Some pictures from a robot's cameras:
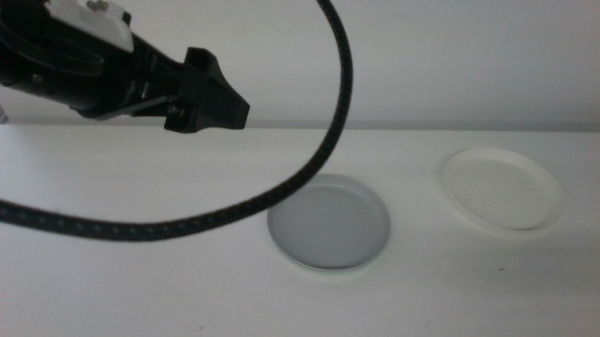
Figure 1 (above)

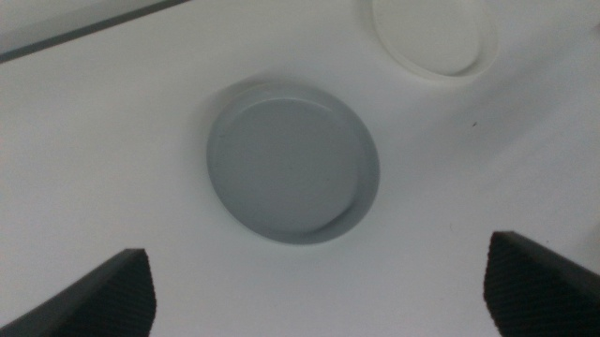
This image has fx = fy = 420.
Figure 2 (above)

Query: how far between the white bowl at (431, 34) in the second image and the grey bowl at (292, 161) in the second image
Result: roughly 0.290 m
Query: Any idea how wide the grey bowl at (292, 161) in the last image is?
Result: roughly 0.187 m
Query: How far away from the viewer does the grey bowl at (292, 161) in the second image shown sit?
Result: roughly 0.453 m
